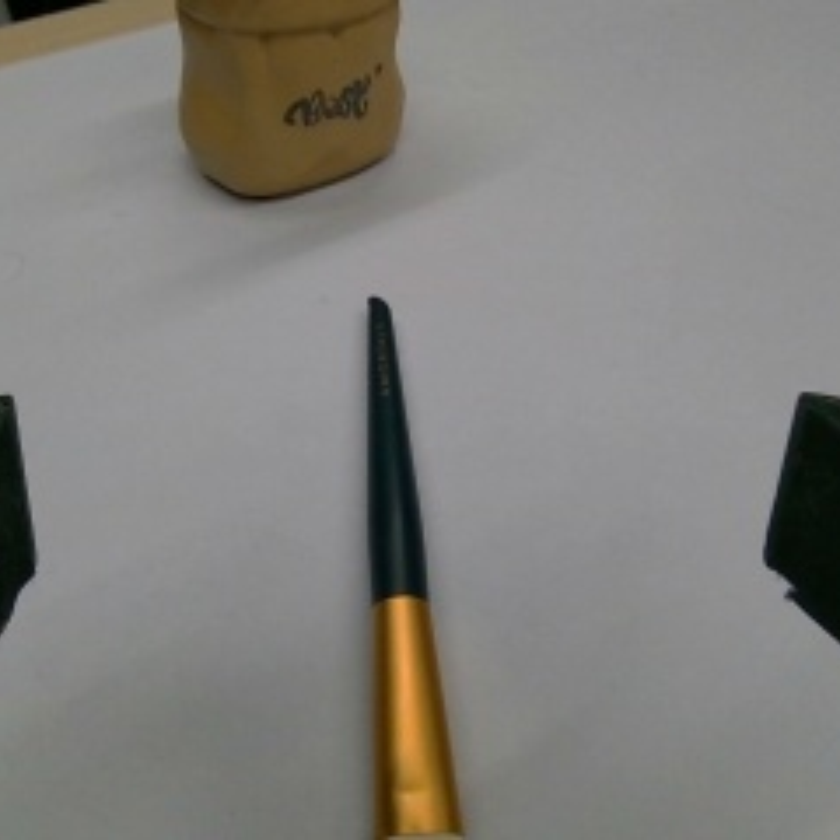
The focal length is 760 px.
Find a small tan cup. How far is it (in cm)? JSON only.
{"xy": [292, 78], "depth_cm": 24.6}
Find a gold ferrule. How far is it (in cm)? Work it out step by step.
Location: (414, 796)
Edge pixels: (376, 717), (442, 717)
Apparent size = 442 - 376 = 66 px
Real size ≈ 1.3 cm
Depth = focal length * real size / apparent size = 760 * 1.3 / 66 = 15.0 cm
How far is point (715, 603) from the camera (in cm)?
17.2
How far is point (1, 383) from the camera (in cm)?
22.2
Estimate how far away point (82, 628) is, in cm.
17.1
